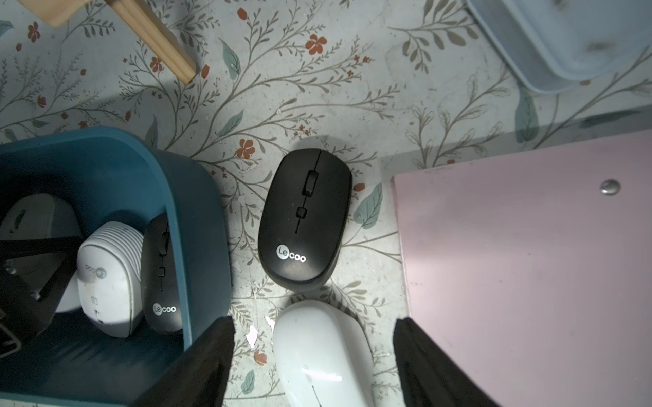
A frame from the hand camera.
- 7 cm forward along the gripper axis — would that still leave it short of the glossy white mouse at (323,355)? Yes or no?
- No.
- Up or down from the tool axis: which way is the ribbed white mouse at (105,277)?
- Down.
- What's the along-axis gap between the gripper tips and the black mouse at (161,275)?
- 6.9 cm.
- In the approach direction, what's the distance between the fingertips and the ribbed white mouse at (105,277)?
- 7.6 cm.
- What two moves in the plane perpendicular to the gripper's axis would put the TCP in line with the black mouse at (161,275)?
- 11.9 cm left, 3.8 cm down.
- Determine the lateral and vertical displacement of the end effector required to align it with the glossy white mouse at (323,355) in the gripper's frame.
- 0.4 cm right, 6.9 cm down.
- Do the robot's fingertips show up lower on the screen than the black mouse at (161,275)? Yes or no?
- Yes.
